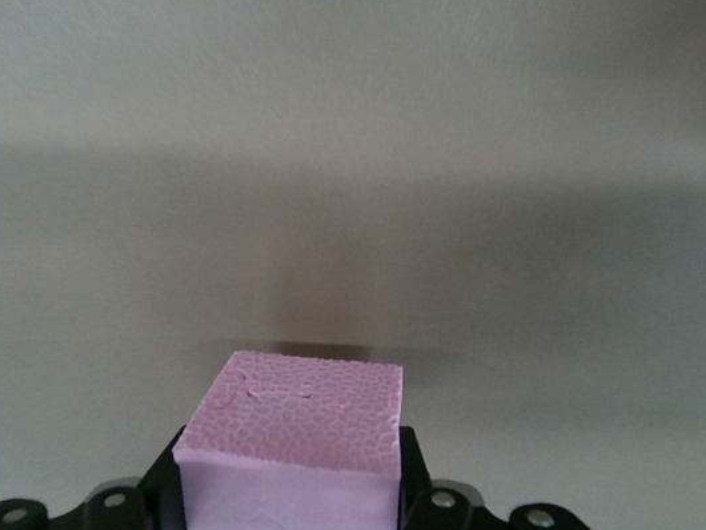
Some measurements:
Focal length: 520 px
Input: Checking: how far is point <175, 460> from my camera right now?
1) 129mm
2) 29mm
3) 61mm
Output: 1)
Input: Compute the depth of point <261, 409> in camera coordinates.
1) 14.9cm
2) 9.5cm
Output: 1)
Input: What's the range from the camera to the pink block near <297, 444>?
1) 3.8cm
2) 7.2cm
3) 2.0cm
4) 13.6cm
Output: 4)
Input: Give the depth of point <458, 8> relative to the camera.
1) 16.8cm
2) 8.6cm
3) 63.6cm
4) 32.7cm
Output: 1)
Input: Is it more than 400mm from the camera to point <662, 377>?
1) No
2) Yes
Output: 1)
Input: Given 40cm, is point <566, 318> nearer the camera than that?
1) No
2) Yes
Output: 2)
